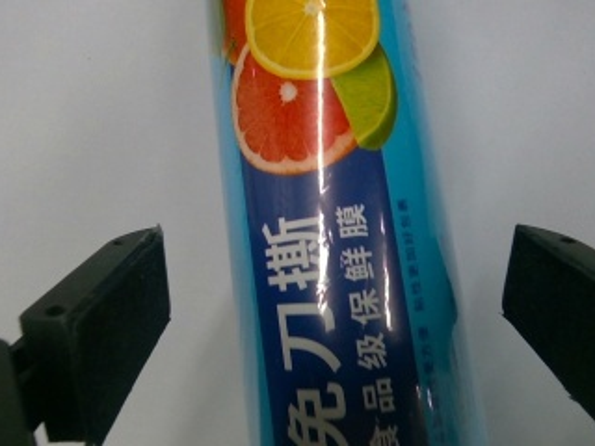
* **depth to the roll at [337, 233] (cm):** 8.1
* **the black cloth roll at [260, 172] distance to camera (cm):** no black cloth roll visible
